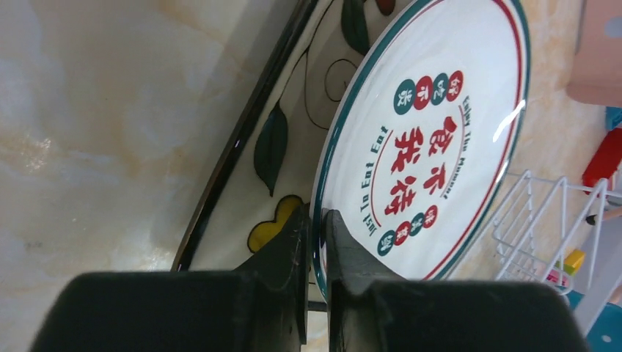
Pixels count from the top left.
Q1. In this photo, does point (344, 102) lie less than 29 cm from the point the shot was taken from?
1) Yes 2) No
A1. 1

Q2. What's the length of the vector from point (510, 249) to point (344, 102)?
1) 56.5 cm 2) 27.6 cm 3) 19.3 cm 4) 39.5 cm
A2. 4

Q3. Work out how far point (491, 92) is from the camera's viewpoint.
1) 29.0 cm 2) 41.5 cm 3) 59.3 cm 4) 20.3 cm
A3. 4

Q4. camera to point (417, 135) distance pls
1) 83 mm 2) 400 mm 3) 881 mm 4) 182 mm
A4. 4

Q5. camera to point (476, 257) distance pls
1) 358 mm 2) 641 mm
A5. 1

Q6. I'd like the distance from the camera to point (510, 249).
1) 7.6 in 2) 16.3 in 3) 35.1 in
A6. 2

